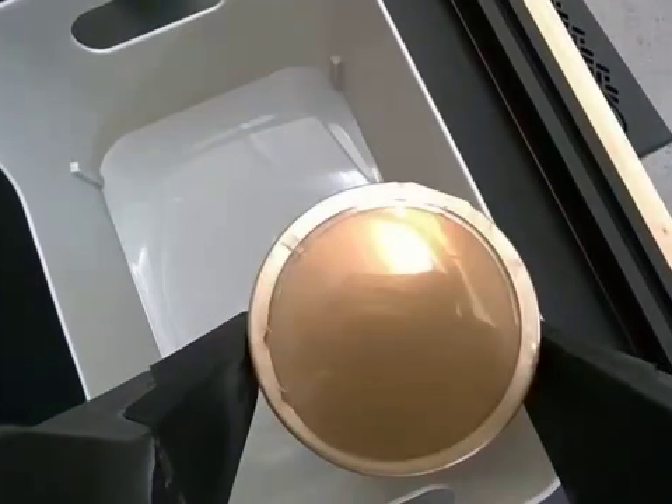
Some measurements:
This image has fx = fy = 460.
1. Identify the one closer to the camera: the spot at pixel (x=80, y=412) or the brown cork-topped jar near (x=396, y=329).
The spot at pixel (x=80, y=412).
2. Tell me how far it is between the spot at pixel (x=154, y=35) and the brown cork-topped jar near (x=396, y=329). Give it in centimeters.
14.9 centimeters.
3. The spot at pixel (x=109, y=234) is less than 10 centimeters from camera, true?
No.
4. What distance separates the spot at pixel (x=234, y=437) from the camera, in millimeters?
93 millimeters.
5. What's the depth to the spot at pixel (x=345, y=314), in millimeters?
86 millimeters.
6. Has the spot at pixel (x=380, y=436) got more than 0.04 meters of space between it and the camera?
Yes.
